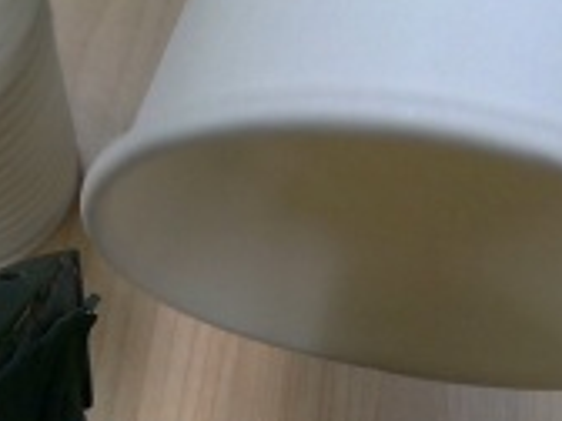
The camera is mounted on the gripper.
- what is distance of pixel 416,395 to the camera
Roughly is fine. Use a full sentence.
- The depth of pixel 416,395 is 20 centimetres.
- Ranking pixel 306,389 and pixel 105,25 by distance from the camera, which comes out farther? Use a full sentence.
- When pixel 306,389 and pixel 105,25 are compared by camera distance, the farther is pixel 105,25.
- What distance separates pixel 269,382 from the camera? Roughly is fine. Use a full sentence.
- In camera coordinates, pixel 269,382 has a depth of 20 centimetres.
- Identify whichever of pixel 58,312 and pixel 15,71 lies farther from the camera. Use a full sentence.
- Of pixel 58,312 and pixel 15,71, the one sitting further away is pixel 15,71.
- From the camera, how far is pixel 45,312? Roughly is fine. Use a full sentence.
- The camera is separated from pixel 45,312 by 9 centimetres.
